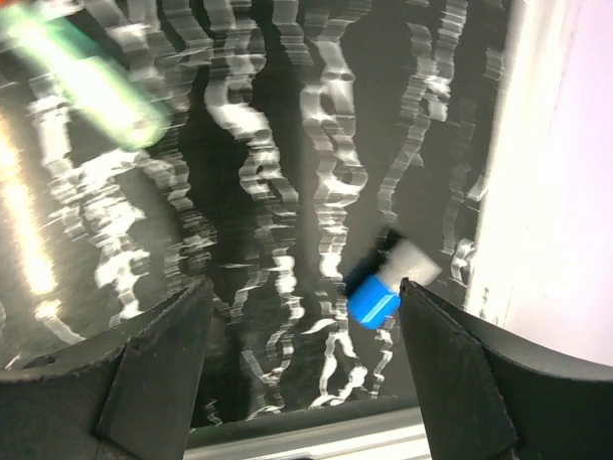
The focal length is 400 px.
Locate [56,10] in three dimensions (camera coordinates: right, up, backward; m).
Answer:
(-0.122, 0.107, -0.193)

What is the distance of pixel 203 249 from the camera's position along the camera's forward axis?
0.838ft

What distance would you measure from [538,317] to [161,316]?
0.370 m

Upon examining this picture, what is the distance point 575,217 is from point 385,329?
18.4cm

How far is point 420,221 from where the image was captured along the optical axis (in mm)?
287

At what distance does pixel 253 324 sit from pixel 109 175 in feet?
0.450

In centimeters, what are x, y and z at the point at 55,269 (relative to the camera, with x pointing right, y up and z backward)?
(-15.3, -2.4, -23.8)

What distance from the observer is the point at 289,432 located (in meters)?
0.338

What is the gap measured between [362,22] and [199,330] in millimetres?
196

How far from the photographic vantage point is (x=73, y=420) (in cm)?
6.3

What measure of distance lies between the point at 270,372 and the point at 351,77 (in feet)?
0.720

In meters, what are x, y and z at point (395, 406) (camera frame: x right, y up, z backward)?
(0.082, -0.162, -0.358)

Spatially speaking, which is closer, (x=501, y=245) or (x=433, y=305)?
(x=433, y=305)

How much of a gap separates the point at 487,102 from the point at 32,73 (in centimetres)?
27.1

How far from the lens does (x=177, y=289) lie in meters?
0.261

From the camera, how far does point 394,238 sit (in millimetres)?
286

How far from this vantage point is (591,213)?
311mm

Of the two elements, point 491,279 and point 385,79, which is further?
point 491,279

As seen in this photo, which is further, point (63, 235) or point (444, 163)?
point (444, 163)

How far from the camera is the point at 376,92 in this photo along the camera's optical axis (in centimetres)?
24.6

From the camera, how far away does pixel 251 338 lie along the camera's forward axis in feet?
0.943

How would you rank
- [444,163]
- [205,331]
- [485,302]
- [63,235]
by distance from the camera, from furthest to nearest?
[485,302] → [444,163] → [63,235] → [205,331]

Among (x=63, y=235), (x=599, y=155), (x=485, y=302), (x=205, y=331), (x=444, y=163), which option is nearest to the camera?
(x=205, y=331)
